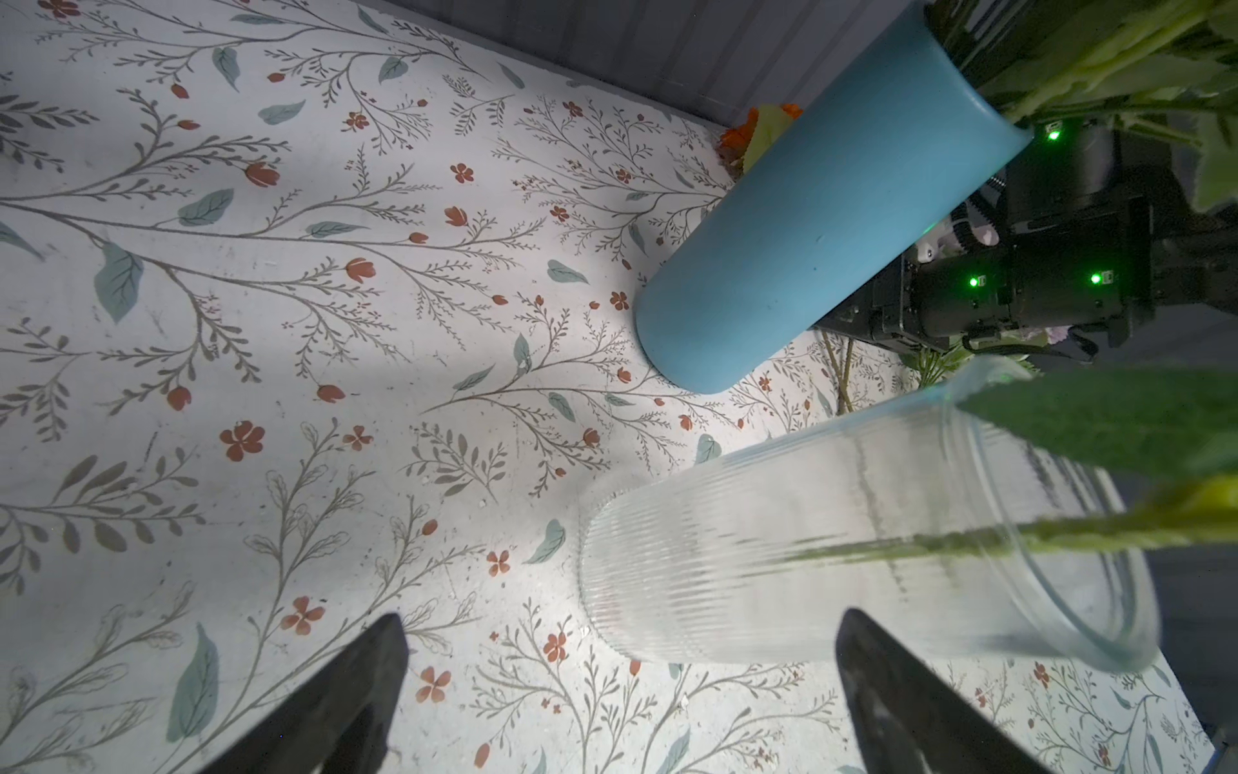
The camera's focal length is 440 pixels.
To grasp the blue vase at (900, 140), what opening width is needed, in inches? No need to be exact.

3 inches

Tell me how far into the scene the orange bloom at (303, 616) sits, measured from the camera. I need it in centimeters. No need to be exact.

19 centimeters

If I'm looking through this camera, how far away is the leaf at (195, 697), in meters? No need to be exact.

0.16 meters

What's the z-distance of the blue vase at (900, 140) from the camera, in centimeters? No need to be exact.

17 centimeters

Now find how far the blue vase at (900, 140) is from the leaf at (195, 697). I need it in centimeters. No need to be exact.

34 centimeters

